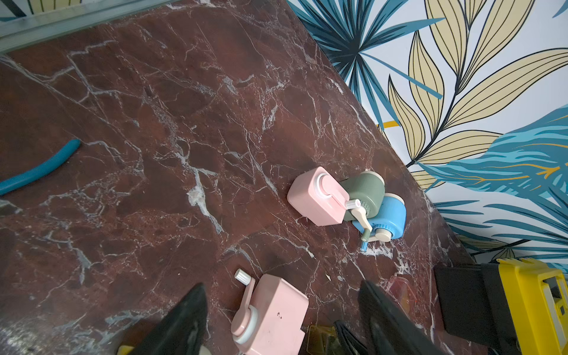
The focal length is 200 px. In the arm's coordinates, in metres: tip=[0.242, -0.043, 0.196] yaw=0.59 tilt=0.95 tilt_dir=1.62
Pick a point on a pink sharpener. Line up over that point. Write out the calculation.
Pink sharpener: pixel (267, 332)
Going straight down, the gripper lands at: (194, 261)
Error right in the image ≈ 0.068 m
Error up in the image ≈ -0.065 m
Image right, in the arm's axes = (cos(yaw), sin(yaw)) = (cos(0.59), sin(0.59)) = (0.831, 0.556)
Image up, in the arm's axes = (-sin(yaw), cos(yaw)) = (-0.556, 0.831)
Move = error right * image right + error up * image up = 0.068 * (0.831, 0.556) + (-0.065) * (-0.556, 0.831) = (0.093, -0.016) m
Goal = tip + move = (0.242, -0.043) + (0.093, -0.016) = (0.335, -0.059) m
Distance to move = sqrt(0.093^2 + (-0.016)^2) = 0.094 m
Lined up to begin with (within 0.02 m)? 0.094 >= 0.02, so no
